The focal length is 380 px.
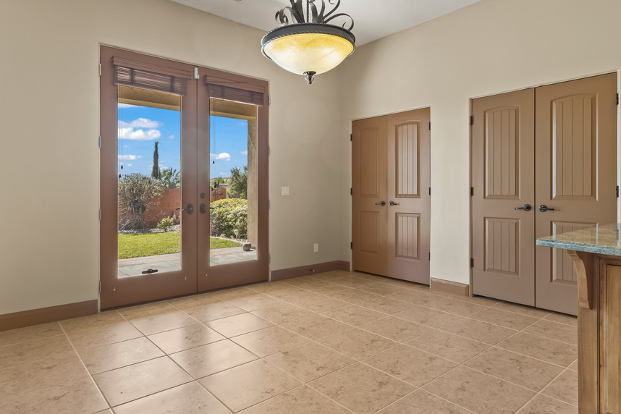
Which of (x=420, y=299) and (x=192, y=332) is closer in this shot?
(x=192, y=332)

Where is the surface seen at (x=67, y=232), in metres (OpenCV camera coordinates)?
(-2.29, 0.24, 3.67)

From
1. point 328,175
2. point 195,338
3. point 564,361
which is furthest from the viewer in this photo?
point 328,175

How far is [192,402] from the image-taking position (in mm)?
2202

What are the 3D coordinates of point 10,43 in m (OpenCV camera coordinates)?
(-2.60, -1.42, 3.36)

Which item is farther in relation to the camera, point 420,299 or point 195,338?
point 420,299

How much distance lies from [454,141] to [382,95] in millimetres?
1318

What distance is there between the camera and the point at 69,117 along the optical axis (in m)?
3.65

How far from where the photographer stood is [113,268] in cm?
394

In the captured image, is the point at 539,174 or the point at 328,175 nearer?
the point at 539,174

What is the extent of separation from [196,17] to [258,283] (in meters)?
3.32

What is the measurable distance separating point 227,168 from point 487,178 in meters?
3.04

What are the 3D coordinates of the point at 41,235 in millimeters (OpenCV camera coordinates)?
(-2446, 258, 3552)

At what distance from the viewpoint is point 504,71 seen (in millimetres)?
4014

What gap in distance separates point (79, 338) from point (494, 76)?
470 centimetres

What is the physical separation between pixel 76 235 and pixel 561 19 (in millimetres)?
5097

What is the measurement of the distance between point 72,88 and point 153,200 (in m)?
1.29

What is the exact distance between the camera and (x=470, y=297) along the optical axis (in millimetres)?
4349

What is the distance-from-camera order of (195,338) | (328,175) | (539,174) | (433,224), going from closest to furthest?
(195,338), (539,174), (433,224), (328,175)

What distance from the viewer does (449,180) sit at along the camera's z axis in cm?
451

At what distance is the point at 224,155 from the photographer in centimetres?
469

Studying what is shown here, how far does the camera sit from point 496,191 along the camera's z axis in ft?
13.6

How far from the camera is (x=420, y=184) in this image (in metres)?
4.84
